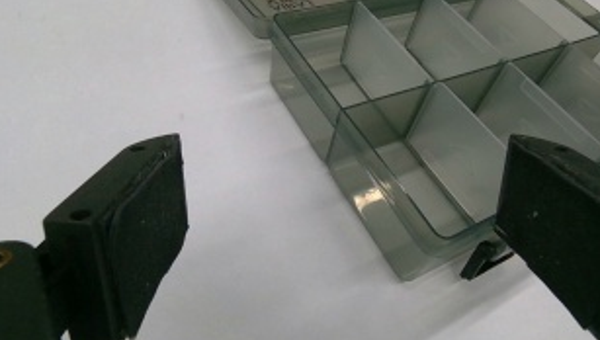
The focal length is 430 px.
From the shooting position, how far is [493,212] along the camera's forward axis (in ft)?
0.584

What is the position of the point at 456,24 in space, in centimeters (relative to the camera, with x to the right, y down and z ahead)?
(8.4, -7.8, 22.2)

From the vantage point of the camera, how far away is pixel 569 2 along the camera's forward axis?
0.257 metres

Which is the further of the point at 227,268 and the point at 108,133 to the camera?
the point at 108,133

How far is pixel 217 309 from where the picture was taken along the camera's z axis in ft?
0.516

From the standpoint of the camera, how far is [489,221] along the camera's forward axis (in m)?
0.144

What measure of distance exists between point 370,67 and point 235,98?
72 millimetres

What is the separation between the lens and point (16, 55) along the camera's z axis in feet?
0.711

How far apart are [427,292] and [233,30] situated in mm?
179

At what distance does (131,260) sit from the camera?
0.252ft

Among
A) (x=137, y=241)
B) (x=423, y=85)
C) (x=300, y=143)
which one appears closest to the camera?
(x=137, y=241)

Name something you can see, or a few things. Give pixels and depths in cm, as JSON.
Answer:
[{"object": "box", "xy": [313, 122], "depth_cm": 19.6}]

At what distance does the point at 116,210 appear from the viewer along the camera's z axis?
71 millimetres

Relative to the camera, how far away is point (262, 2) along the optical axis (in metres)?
0.241

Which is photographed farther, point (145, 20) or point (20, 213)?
point (145, 20)

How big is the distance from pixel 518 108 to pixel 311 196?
0.110m

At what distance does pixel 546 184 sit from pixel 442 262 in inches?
3.73

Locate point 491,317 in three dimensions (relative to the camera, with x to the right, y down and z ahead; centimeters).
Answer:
(7.7, 5.9, 16.9)
